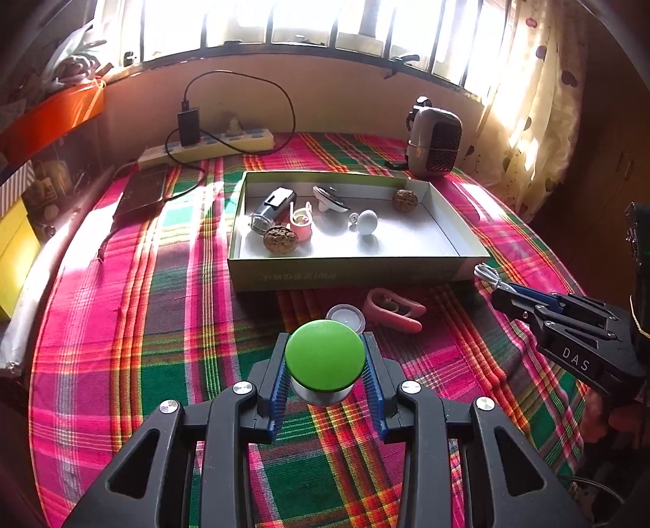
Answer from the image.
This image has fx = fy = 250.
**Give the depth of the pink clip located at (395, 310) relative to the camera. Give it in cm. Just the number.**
18.6

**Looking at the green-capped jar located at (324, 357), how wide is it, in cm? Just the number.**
3.3

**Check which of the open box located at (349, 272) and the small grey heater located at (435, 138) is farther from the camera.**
small grey heater

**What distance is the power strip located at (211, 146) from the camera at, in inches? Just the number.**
14.2

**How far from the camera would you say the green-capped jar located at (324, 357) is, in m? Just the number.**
0.098

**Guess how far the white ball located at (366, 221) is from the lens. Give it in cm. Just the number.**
24.6

